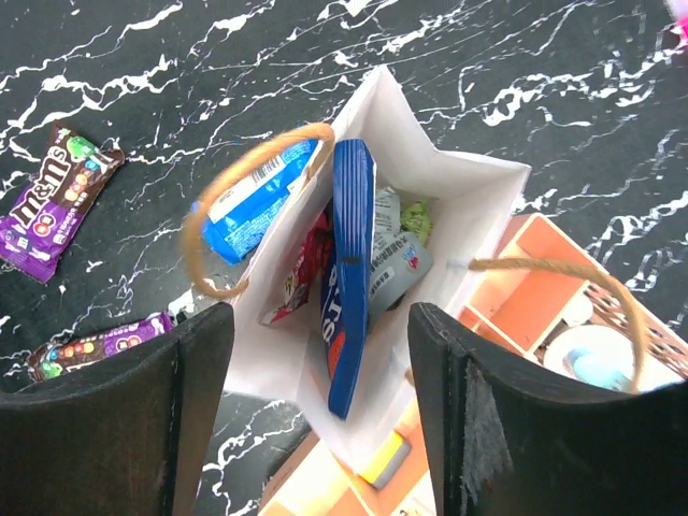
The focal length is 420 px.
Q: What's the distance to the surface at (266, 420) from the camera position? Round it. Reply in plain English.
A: The surface at (266, 420) is at a depth of 38 centimeters.
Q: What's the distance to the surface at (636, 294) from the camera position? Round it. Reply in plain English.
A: The range from the camera to the surface at (636, 294) is 39 centimeters.
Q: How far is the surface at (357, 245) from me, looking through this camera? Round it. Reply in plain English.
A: The camera sees the surface at (357, 245) at a depth of 21 centimeters.
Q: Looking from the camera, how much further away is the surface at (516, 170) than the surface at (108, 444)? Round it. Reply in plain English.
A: The surface at (516, 170) sits deeper in the scene than the surface at (108, 444), by 11 centimeters.
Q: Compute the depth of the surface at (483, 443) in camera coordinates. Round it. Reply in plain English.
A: The surface at (483, 443) sits 8 centimeters from the camera.
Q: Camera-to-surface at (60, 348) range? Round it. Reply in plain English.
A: The depth of the surface at (60, 348) is 35 centimeters.
